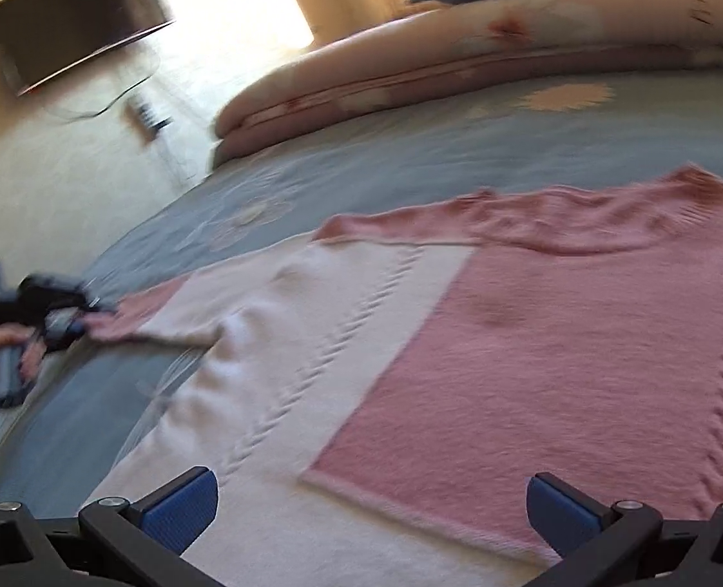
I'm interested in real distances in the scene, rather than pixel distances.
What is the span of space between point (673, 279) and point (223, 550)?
259 millimetres

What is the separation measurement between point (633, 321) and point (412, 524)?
0.138 metres

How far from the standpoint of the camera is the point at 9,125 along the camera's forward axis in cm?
133.8

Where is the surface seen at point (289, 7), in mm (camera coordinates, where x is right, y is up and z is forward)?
(-394, 1567, 2252)

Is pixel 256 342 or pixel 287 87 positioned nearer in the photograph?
pixel 256 342

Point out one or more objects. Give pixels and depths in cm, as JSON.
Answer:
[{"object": "spread pink sweater", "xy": [649, 359], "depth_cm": 17.8}]

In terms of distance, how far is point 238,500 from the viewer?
0.703ft

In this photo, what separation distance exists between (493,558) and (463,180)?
1.211 feet

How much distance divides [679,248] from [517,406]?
14.2 centimetres

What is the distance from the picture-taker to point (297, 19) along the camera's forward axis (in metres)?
2.306

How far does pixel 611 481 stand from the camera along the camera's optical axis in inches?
5.58

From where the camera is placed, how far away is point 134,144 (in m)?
1.737

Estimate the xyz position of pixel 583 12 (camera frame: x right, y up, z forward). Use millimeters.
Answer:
(333, 452, 597)

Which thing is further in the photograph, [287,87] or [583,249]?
[287,87]

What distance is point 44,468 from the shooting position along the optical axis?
13.44 inches

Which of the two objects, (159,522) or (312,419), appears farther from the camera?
(312,419)

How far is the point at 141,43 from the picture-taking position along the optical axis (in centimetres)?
169.3

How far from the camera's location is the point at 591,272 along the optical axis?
0.809ft
